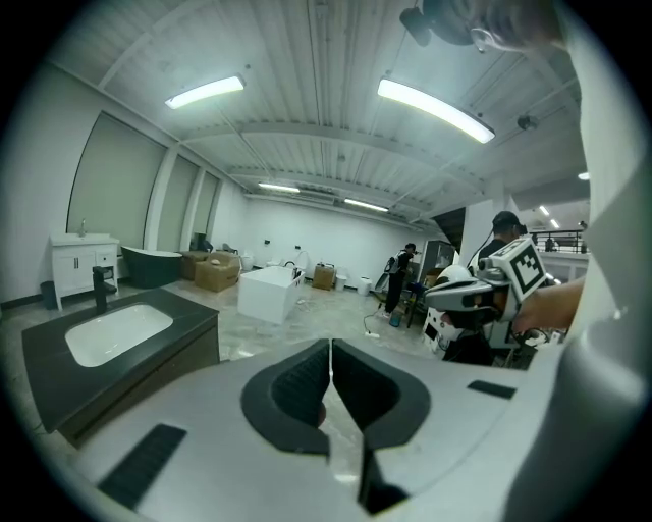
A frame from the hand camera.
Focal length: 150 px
From the viewpoint of this shot, is the spot at pixel <231, 231> under 7 feet away? Return a boolean.
false
From the viewpoint of this shot, is the spot at pixel <271, 201> under 39 feet away? Return a boolean.
true
From the viewpoint of this shot, is the spot at pixel <336, 237> under 8.2 feet away? Return a boolean.
false
